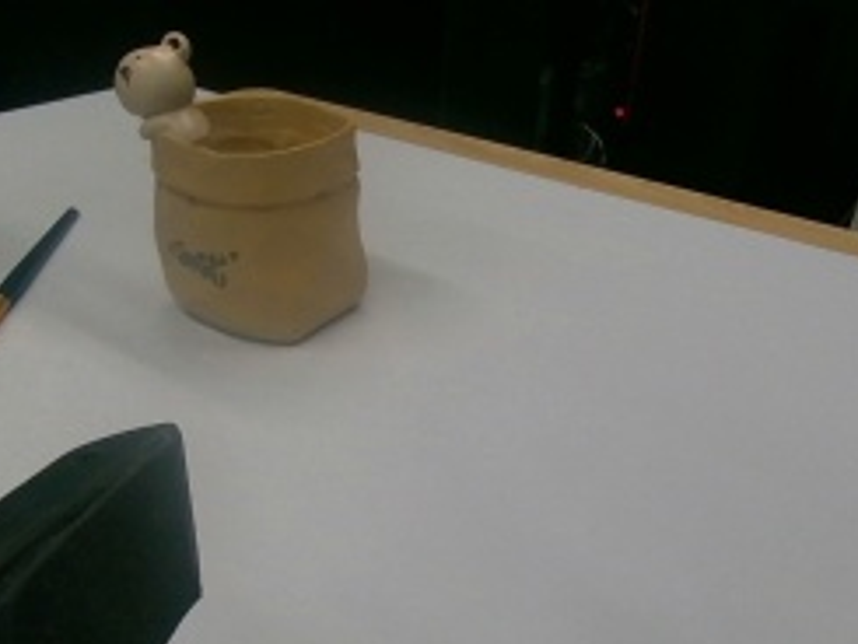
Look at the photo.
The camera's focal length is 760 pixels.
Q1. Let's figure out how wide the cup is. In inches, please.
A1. Roughly 3.0 inches.

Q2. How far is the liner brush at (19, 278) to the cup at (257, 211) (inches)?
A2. Roughly 5.6 inches.

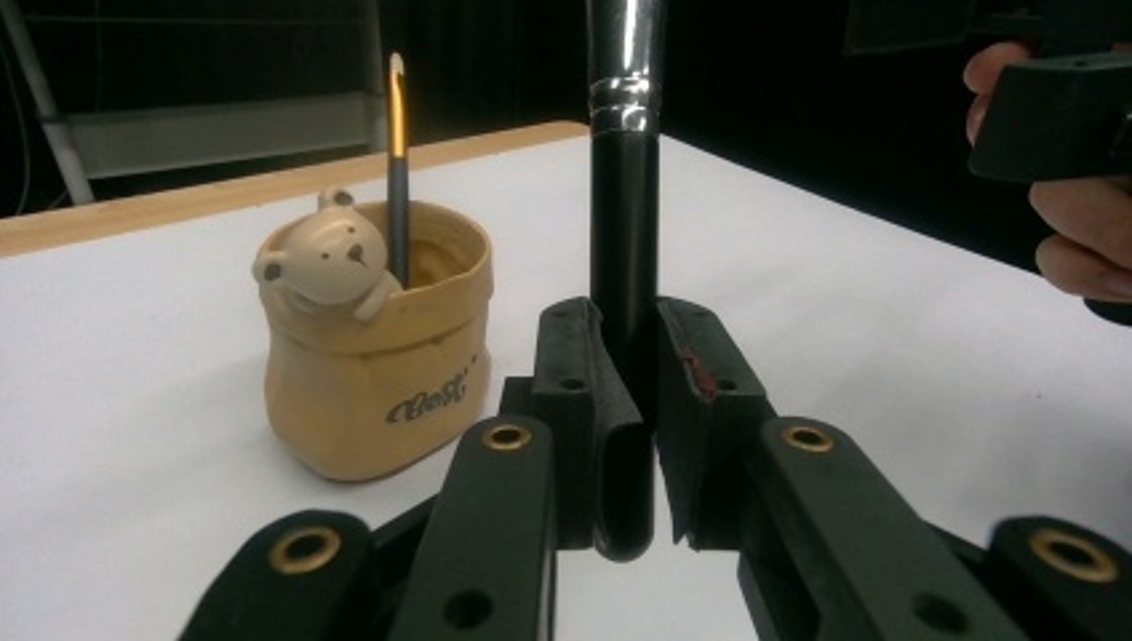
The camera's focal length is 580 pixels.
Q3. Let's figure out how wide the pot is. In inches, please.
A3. Roughly 2.8 inches.

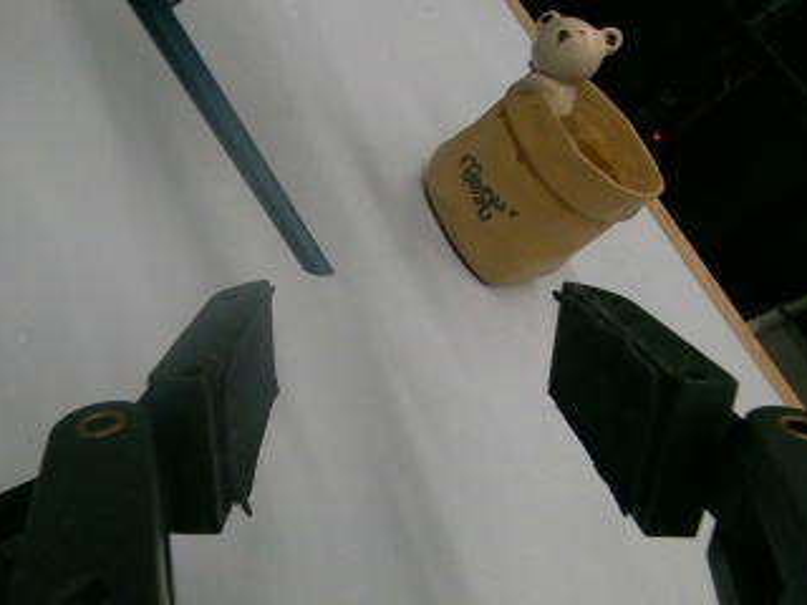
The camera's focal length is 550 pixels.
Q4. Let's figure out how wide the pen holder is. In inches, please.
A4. Roughly 3.9 inches.

